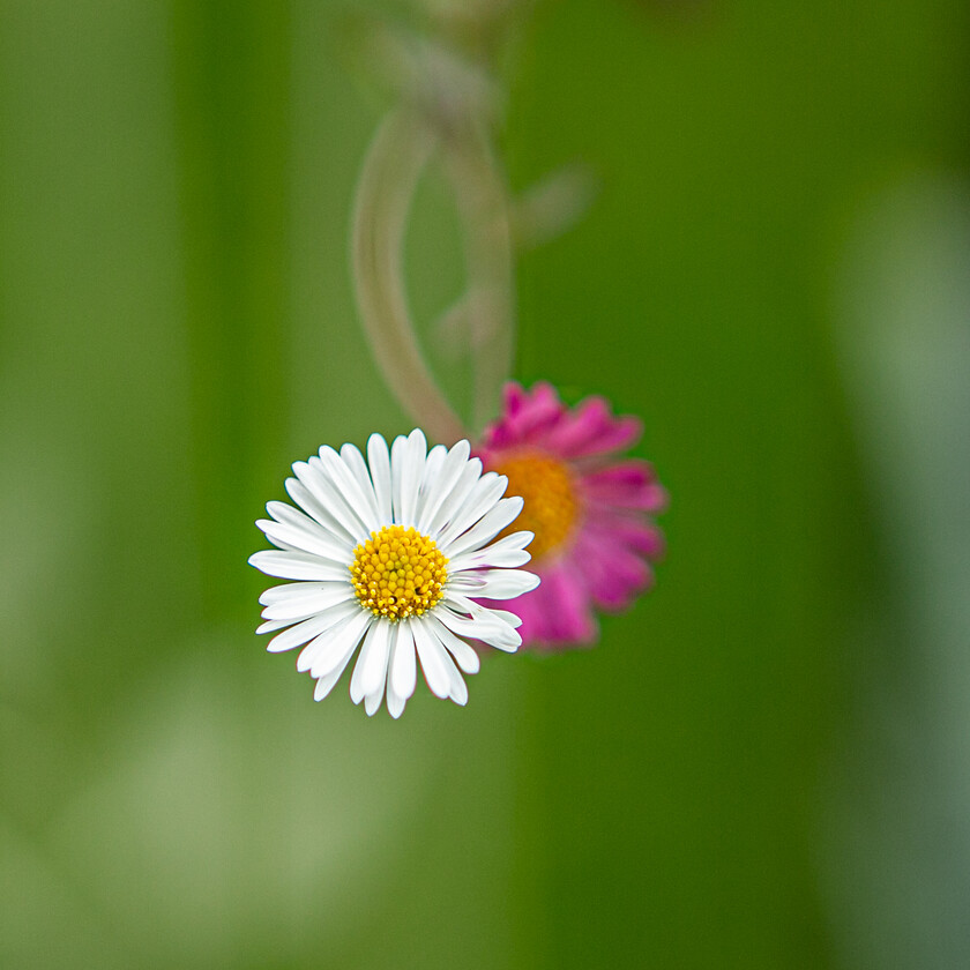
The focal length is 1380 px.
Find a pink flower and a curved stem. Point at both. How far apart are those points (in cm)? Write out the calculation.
Pink flower: pixel (575, 509), depth ≈ 10.5 cm
Curved stem: pixel (388, 270), depth ≈ 11.4 cm
Gap in the image plane ≈ 2.5 cm
Depth gap = 11.4 − 10.5 = 0.9 cm
Distance = √(gap in the image plane² + depth gap²) = √(2.5² + 0.9²) = 2.7 cm
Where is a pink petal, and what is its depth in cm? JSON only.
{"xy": [556, 611], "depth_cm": 10.7}
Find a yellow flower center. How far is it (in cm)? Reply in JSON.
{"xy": [542, 500], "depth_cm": 10.0}
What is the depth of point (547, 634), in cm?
10.5
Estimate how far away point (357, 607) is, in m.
0.086
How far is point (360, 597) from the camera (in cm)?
8.6
